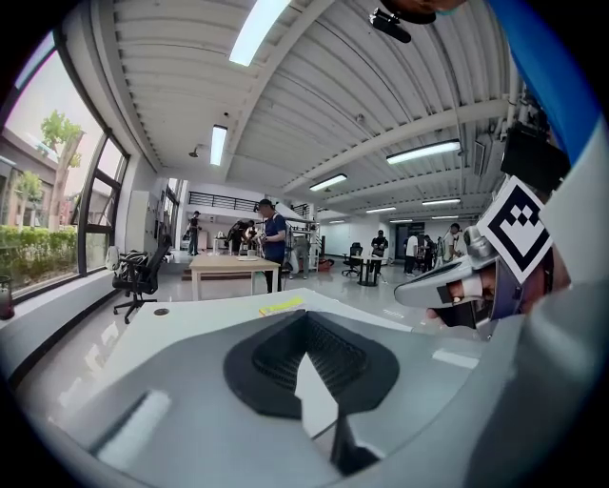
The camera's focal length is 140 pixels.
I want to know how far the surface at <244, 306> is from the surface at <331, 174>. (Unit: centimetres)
393

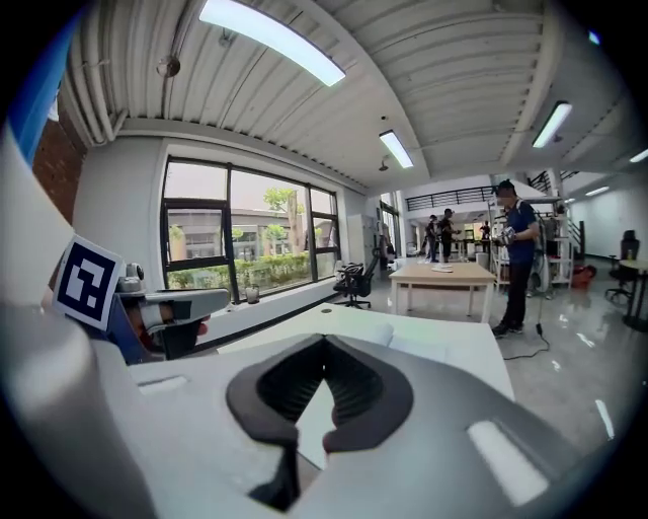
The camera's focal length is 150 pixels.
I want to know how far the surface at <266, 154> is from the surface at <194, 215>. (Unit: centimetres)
143

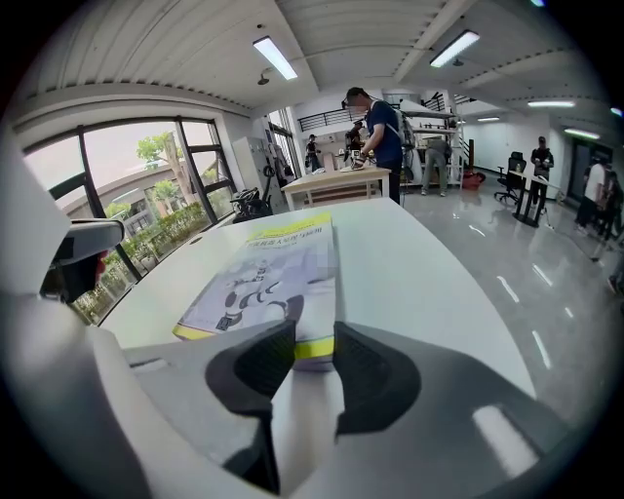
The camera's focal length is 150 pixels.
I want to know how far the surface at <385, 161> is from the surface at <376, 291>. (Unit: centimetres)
158

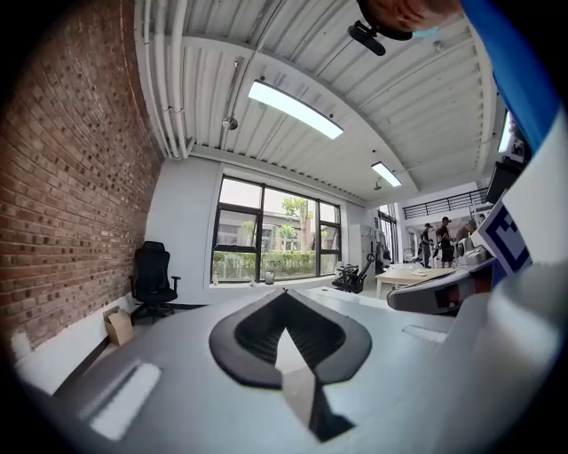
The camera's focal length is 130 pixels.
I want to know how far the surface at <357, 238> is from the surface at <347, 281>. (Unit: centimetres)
160

